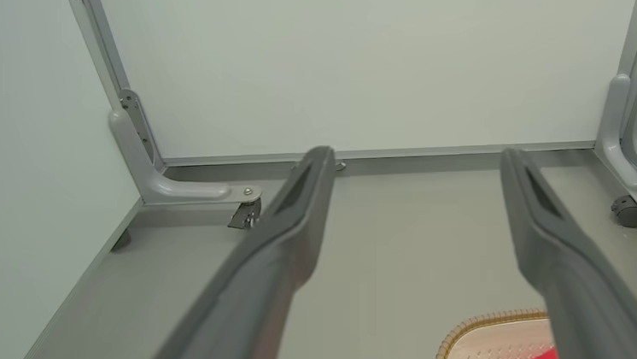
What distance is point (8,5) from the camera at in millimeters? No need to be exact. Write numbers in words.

Five hundred forty-seven millimetres.

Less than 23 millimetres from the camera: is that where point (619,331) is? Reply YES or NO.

NO.

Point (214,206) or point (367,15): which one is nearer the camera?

Point (367,15).

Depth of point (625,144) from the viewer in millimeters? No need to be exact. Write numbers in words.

Seven hundred eighty-eight millimetres.

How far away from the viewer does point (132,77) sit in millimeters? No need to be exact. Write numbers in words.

Eight hundred thirty-seven millimetres.

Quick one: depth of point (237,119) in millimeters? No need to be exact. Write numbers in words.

Eight hundred sixty-nine millimetres.

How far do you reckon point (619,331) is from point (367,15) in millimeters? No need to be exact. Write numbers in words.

Seven hundred thirty-one millimetres.

